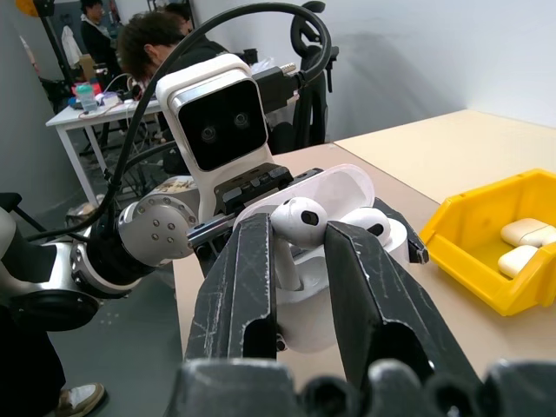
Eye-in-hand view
Input: For this image, determine the depth of the white case at column 307, row 314. In centimetres, please. Use a full sentence.
Output: From where the picture was taken, the white case at column 307, row 314 is about 11.4 cm away.
Input: From this vantage point, how far off is the spot at pixel column 204, row 239 in centimetres? Use a full sentence.
Output: From the look of it, the spot at pixel column 204, row 239 is 15.2 cm from the camera.
Input: Let me know the depth of the spot at pixel column 441, row 267. In centimetres, please. Use a full sentence.
Output: The spot at pixel column 441, row 267 has a depth from the camera of 34.2 cm.
Input: Tell me: the spot at pixel column 493, row 198 or the earbud at column 295, row 222, which is nearer the camera? Use a full sentence.
Output: Between the spot at pixel column 493, row 198 and the earbud at column 295, row 222, the lens is nearest to the earbud at column 295, row 222.
